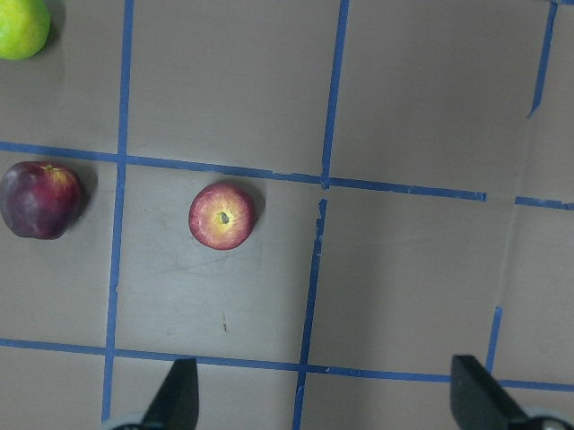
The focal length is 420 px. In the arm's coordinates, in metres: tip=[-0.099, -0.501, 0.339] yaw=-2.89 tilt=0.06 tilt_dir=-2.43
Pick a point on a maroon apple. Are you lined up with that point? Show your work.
Maroon apple: at (40, 192)
Where the gripper would land: (287, 238)
Gap right in the picture ≈ -0.254 m
Gap up in the picture ≈ 0.064 m
Picture right, in the arm's axes = (cos(yaw), sin(yaw)) = (cos(-2.89), sin(-2.89)) = (-0.969, -0.249)
Picture up, in the arm's axes = (-sin(yaw), cos(yaw)) = (0.249, -0.969)
Move = gap right × picture right + gap up × picture up = -0.254 × (-0.969, -0.249) + 0.064 × (0.249, -0.969) = (0.262, 0.001) m
Target = tip + move = (-0.099, -0.501) + (0.262, 0.001) = (0.163, -0.500) m
Length of the move = √(0.262² + 0.001²) = 0.262 m
Lined up (within 0.02 m)? 0.262 ≥ 0.02, so no
